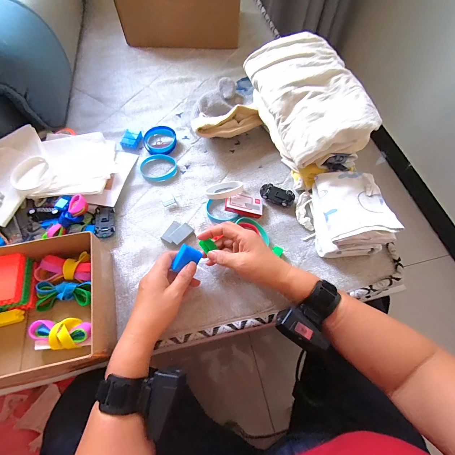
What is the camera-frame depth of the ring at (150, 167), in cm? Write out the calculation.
Opposite edges: (139, 168), (177, 168)
True size across the line of sight ≈ 7.7 cm
Size in the image = 177 − 139 = 38 px
Focal length ≈ 250 px
Distance = focal length × true size / size in the image = 250 × 7.7 / 38 = 50.7 cm
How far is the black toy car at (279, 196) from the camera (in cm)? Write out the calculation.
Opposite edges: (259, 189), (294, 201)
True size across the line of sight ≈ 6.9 cm
Size in the image = √((294 − 259)² + (201 − 189)²) = 37 px
Distance = focal length × true size / size in the image = 250 × 6.9 / 37 = 46.6 cm
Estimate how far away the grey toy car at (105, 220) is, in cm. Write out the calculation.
Opposite edges: (104, 206), (104, 238)
True size across the line of sight ≈ 5.6 cm
Size in the image = 238 − 206 = 32 px
Distance = focal length × true size / size in the image = 250 × 5.6 / 32 = 43.8 cm
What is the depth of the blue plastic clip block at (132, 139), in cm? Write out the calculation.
Opposite edges: (120, 140), (141, 139)
True size across the line of sight ≈ 4.5 cm
Size in the image = √((141 − 120)² + (140 − 139)²) = 21 px
Distance = focal length × true size / size in the image = 250 × 4.5 / 21 = 53.6 cm
